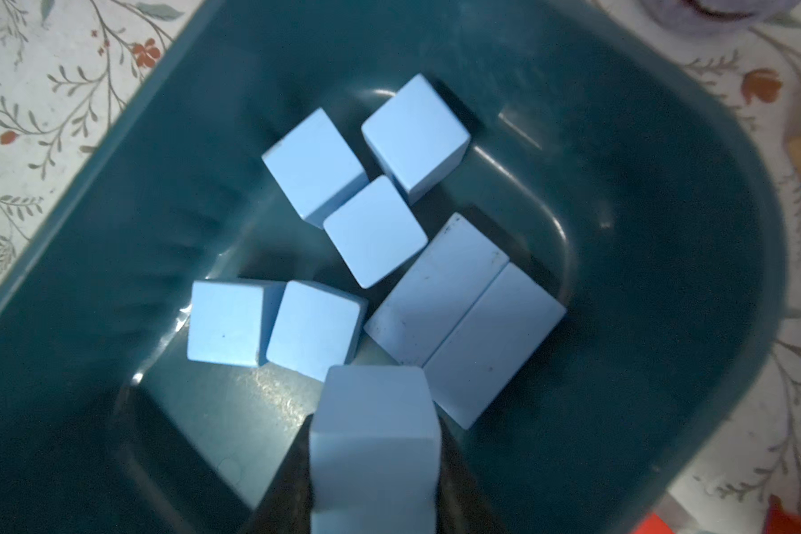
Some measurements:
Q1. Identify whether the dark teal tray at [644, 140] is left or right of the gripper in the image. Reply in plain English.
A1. Relative to my fingers, the dark teal tray at [644, 140] is on my right.

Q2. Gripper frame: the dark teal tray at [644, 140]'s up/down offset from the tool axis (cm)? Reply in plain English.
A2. To line the gripper up with the dark teal tray at [644, 140] in its own frame, it must move 7.9 centimetres up.

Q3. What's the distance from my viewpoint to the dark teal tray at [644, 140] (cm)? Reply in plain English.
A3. In this image, the depth of the dark teal tray at [644, 140] is roughly 8.5 centimetres.

